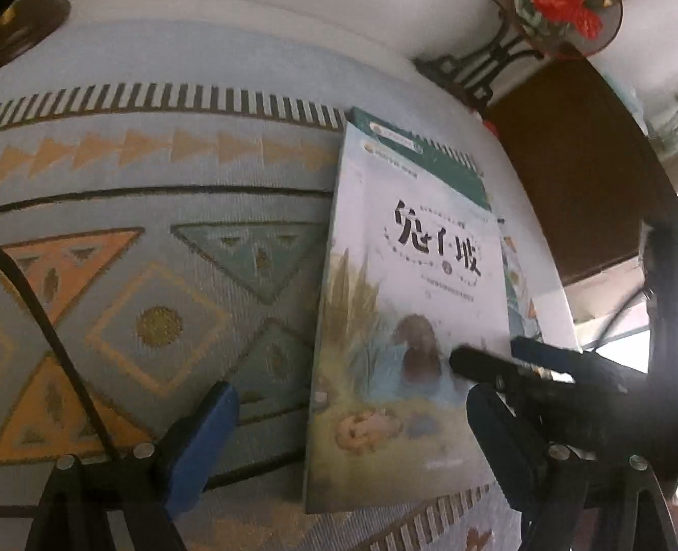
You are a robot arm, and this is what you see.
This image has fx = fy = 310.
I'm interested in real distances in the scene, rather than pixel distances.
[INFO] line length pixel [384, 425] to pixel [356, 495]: 4 cm.
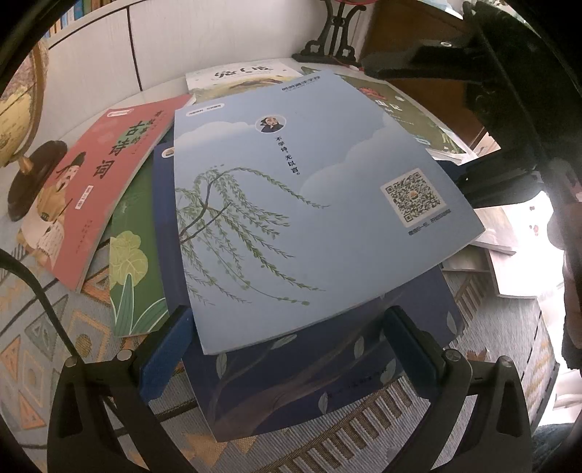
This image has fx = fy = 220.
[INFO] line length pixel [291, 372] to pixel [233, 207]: 10 cm.
